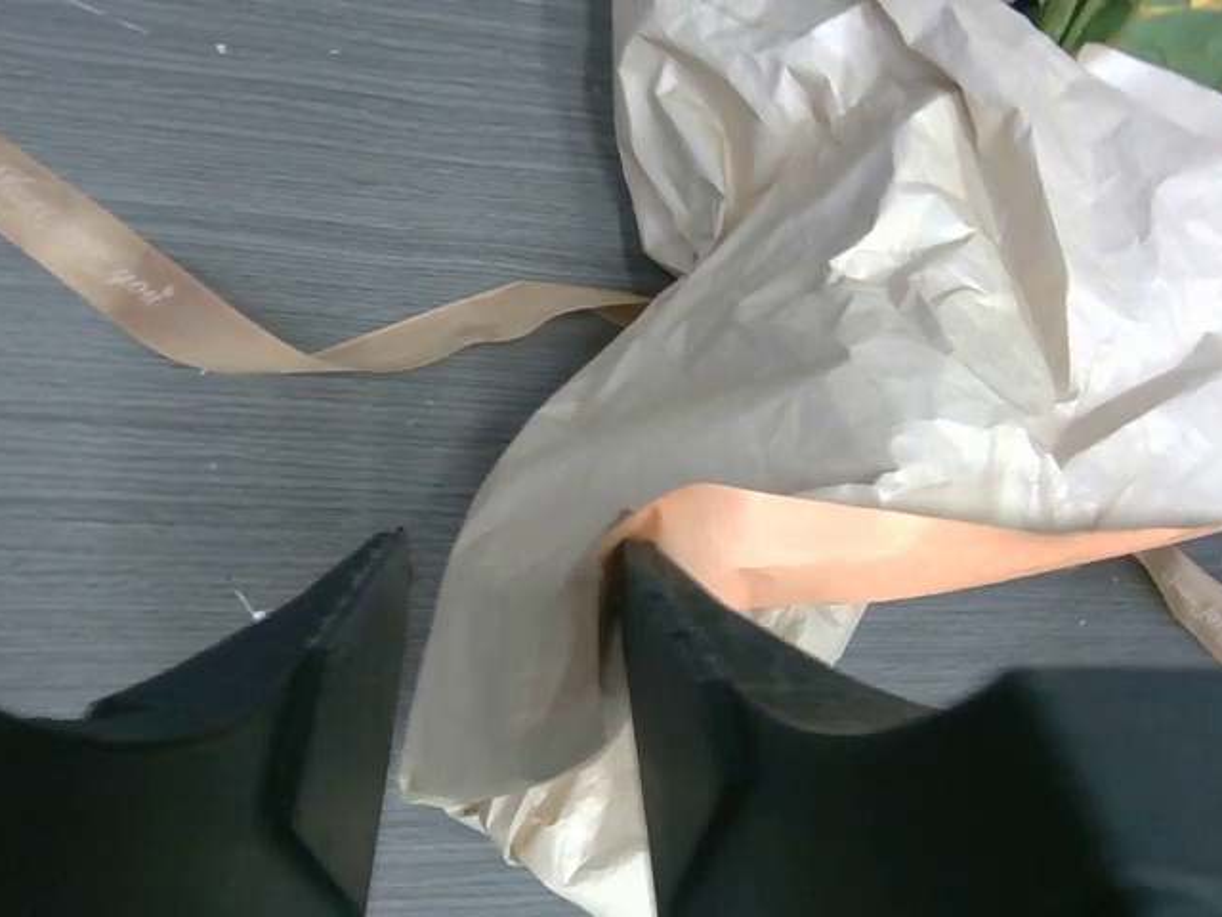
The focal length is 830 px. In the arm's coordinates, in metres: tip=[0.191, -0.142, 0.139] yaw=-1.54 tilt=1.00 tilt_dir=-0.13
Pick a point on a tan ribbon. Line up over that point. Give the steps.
Tan ribbon: at (776, 549)
Going straight down, the gripper lands at: (479, 560)
Gap right in the image: about 0.046 m
Gap up in the image: about 0.002 m
Image right, in the arm's axes = (cos(yaw), sin(yaw)) = (cos(-1.54), sin(-1.54)) = (0.031, -1.000)
Image up, in the arm's axes = (-sin(yaw), cos(yaw)) = (1.000, 0.031)
Move = gap right * image right + gap up * image up = 0.046 * (0.031, -1.000) + 0.002 * (1.000, 0.031) = (0.003, -0.046) m
New position = tip + move = (0.191, -0.142) + (0.003, -0.046) = (0.194, -0.188) m
Length of the move = sqrt(0.003^2 + (-0.046)^2) = 0.046 m
Lined up before moving (within 0.02 m)? 0.046 >= 0.02, so no
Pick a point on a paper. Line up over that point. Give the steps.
Paper: at (988, 325)
Going straight down, the gripper lands at: (479, 560)
Gap right in the image: about 0.104 m
Gap up in the image: about 0.049 m
Image right, in the arm's axes = (cos(yaw), sin(yaw)) = (cos(-1.54), sin(-1.54)) = (0.031, -1.000)
Image up, in the arm's axes = (-sin(yaw), cos(yaw)) = (1.000, 0.031)
Move = gap right * image right + gap up * image up = 0.104 * (0.031, -1.000) + 0.049 * (1.000, 0.031) = (0.052, -0.102) m
New position = tip + move = (0.191, -0.142) + (0.052, -0.102) = (0.243, -0.244) m
Length of the move = sqrt(0.052^2 + (-0.102)^2) = 0.114 m
Lined up before moving (within 0.02 m)? 0.114 >= 0.02, so no
